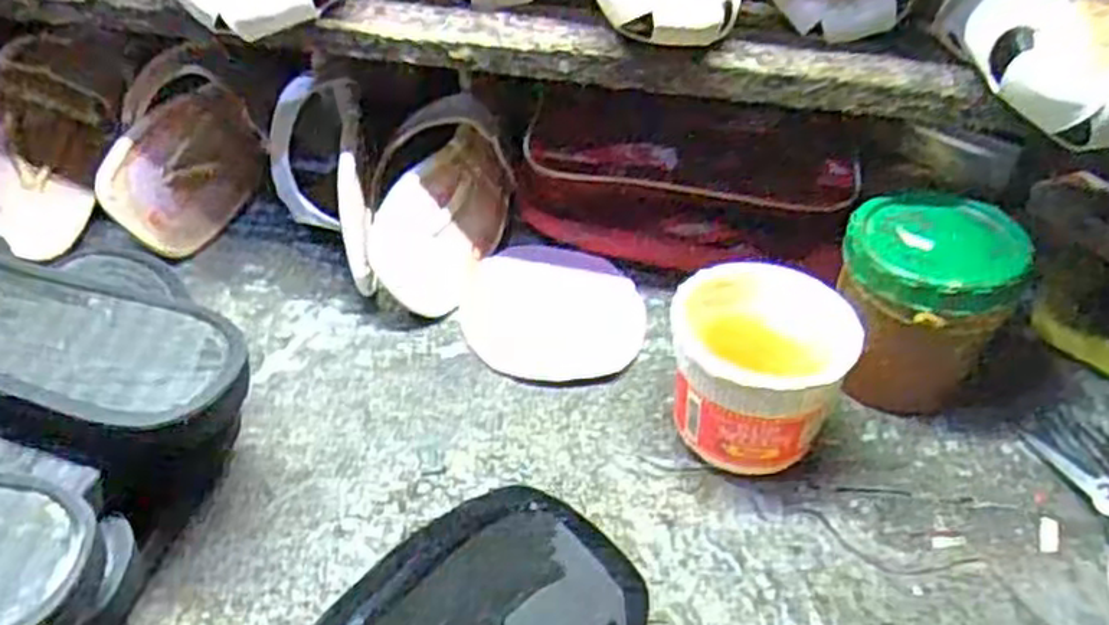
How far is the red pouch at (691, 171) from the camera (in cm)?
63.0
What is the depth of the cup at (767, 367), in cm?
49.5
